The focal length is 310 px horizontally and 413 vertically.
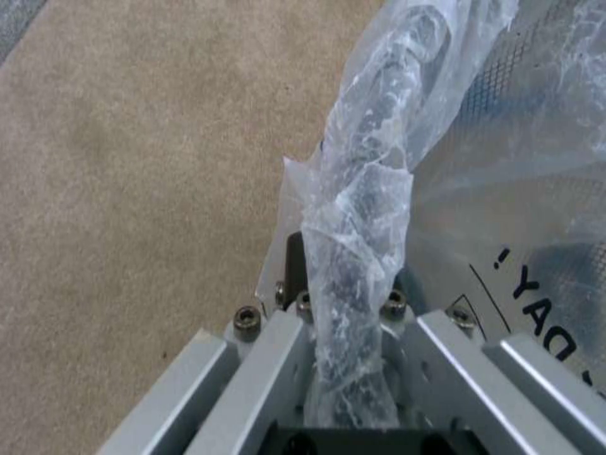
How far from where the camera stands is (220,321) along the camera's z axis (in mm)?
370

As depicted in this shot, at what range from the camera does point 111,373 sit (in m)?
0.336

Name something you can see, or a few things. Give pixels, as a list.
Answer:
- clear plastic bag [360, 253]

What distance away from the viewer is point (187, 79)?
479mm

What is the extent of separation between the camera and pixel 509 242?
0.198 meters

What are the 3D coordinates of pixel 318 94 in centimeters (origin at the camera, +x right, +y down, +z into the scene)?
(2.4, -16.8, 50.7)

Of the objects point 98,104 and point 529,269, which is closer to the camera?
point 529,269

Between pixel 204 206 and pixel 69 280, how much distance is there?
168 mm

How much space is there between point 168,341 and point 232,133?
0.770 ft

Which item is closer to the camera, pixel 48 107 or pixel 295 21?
pixel 48 107

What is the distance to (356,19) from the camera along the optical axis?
582 mm

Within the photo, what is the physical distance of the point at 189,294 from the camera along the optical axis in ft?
1.230

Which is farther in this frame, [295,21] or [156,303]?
[295,21]

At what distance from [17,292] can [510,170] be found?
0.484 metres

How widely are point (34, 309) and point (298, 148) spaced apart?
358 mm

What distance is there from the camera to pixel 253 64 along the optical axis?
20.03 inches

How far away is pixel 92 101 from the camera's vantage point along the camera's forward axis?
0.443 metres

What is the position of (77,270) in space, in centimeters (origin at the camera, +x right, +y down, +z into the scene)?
(-27.0, 3.5, 36.5)
